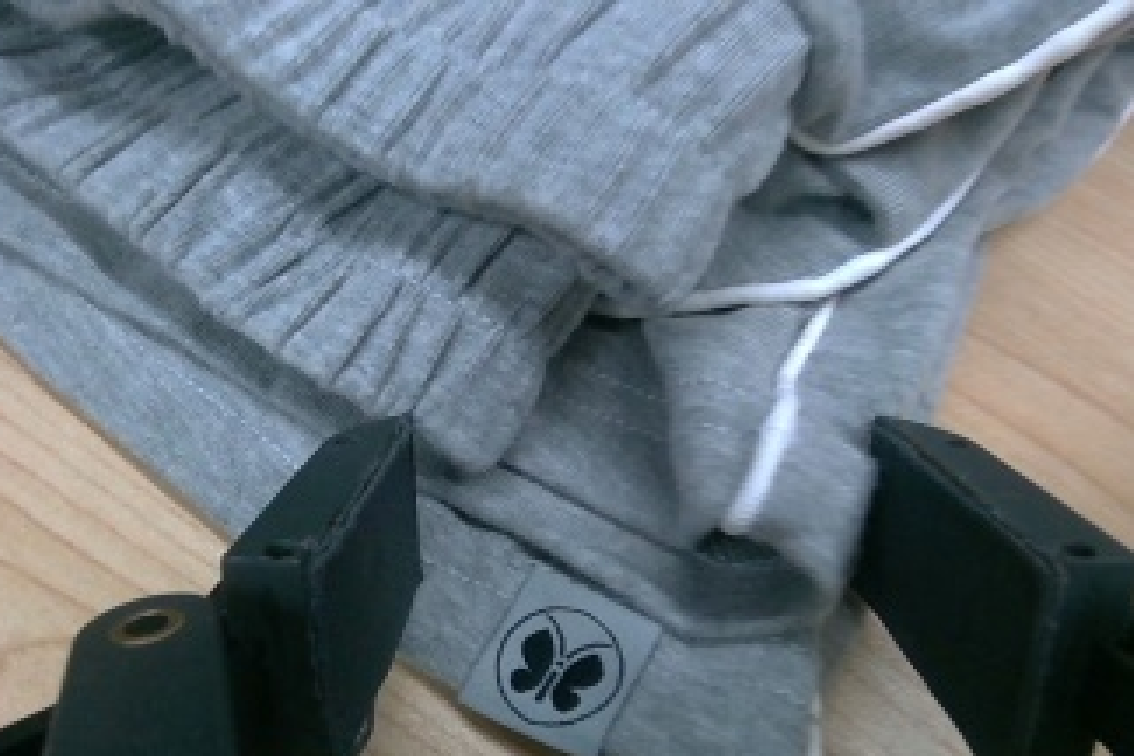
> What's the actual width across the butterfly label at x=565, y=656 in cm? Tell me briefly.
1.8 cm, roughly.
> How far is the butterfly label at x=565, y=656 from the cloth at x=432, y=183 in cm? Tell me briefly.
Close to 6.4 cm.
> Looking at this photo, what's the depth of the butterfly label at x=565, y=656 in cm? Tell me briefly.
Roughly 10.1 cm.
